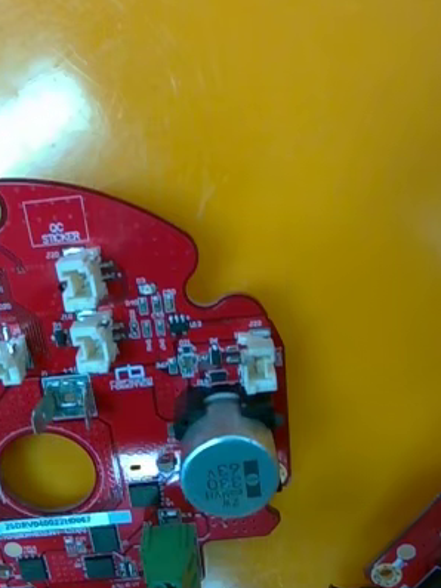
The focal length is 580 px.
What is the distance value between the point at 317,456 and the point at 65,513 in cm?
5.1

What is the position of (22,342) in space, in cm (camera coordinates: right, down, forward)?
(-3.3, 0.8, 9.6)

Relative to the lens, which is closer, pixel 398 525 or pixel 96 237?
pixel 96 237

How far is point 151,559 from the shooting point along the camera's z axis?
105mm

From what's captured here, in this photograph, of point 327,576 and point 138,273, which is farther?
point 327,576

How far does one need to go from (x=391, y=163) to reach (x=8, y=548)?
0.104 m

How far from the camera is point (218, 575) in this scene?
0.118m

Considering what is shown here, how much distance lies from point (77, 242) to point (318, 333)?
0.156ft

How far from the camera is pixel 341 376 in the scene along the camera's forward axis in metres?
0.112

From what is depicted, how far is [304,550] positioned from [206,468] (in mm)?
44

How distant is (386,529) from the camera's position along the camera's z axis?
4.64 inches

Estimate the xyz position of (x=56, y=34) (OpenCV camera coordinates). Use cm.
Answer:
(-2.8, -4.4, 10.0)

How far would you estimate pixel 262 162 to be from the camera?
0.105 metres

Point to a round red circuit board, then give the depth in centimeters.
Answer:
(51, 408), 10.0 centimeters

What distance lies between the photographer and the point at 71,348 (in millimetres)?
99

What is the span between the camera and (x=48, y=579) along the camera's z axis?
0.115 metres

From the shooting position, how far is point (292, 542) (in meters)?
0.118
